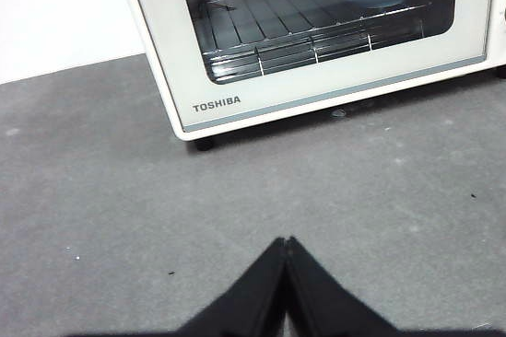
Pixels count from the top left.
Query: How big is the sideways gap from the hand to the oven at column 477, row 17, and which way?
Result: right 168 millimetres
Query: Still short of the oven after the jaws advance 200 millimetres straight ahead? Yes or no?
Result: yes
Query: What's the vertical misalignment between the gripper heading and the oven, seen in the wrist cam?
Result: up 64 millimetres
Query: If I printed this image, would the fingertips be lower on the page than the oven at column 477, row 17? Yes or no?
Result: yes
